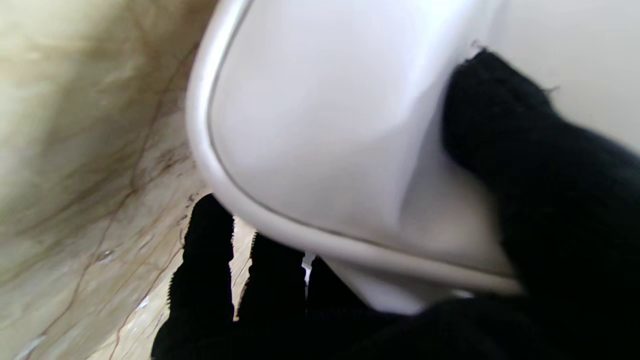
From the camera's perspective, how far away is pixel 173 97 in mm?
95

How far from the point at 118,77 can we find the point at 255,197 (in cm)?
5.3

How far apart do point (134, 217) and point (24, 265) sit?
3.5cm

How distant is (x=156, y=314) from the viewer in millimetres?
169

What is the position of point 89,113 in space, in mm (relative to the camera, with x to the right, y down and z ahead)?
(-61, -17, 72)

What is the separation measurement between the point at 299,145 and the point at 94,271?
10.0 cm

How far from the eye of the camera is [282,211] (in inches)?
2.49

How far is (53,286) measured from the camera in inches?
3.48

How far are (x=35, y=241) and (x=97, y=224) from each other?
0.017 meters

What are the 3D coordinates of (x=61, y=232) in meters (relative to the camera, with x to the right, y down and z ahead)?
(-0.078, 0.016, 0.082)

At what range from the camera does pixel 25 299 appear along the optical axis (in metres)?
0.081

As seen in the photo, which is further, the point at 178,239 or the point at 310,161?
the point at 178,239

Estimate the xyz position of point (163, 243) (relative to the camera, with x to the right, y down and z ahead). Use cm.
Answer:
(-7.8, 3.2, 13.5)

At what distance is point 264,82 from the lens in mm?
60

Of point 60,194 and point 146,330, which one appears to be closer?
point 60,194

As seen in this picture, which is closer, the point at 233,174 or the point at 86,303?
the point at 233,174

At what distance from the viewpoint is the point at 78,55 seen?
6.3cm

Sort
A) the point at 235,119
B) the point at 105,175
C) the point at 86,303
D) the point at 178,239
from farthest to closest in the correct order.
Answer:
the point at 178,239 → the point at 86,303 → the point at 105,175 → the point at 235,119

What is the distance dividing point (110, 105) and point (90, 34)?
19 millimetres

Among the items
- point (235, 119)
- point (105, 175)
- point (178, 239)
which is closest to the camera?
point (235, 119)

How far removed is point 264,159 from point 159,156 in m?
0.064

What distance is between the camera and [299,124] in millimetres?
61

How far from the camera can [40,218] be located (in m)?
0.074
